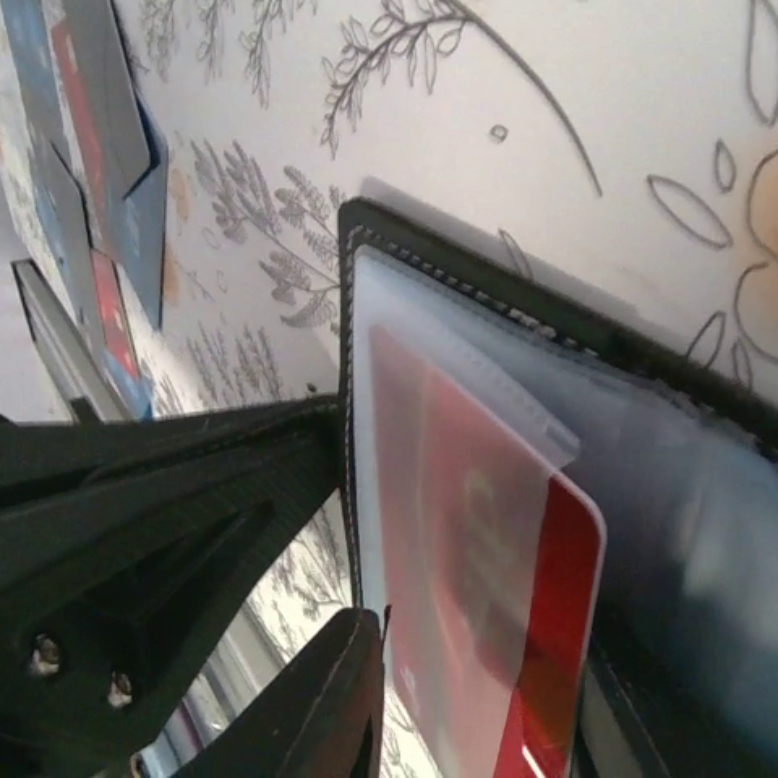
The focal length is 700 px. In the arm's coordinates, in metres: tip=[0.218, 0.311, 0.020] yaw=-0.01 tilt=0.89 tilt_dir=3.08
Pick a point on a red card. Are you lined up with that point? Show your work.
Red card: at (491, 527)
Where the gripper would land if it went straight down: (492, 636)
Error right in the image ≈ 0.000 m
Error up in the image ≈ 0.017 m
Image right, in the arm's axes = (cos(yaw), sin(yaw)) = (cos(-0.01), sin(-0.01)) = (1.000, -0.010)
Image up, in the arm's axes = (-sin(yaw), cos(yaw)) = (0.010, 1.000)
Move = error right * image right + error up * image up = 0.000 * (1.000, -0.010) + 0.017 * (0.010, 1.000) = (0.000, 0.017) m
Goal = tip + move = (0.218, 0.311) + (0.000, 0.017) = (0.218, 0.328) m
Length of the move = sqrt(0.000^2 + 0.017^2) = 0.017 m
Lined up (within 0.02 m)? 0.017 < 0.02, so yes
